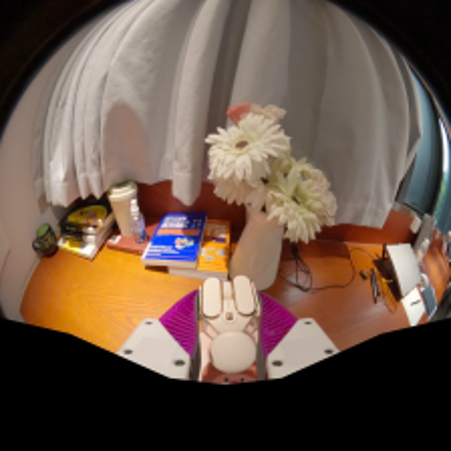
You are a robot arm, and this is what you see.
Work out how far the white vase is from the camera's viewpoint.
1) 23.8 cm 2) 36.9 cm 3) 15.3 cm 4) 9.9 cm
2)
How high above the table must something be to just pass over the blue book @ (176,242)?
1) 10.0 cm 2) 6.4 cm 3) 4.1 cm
2)
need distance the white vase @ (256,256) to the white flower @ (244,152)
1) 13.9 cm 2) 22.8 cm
2)
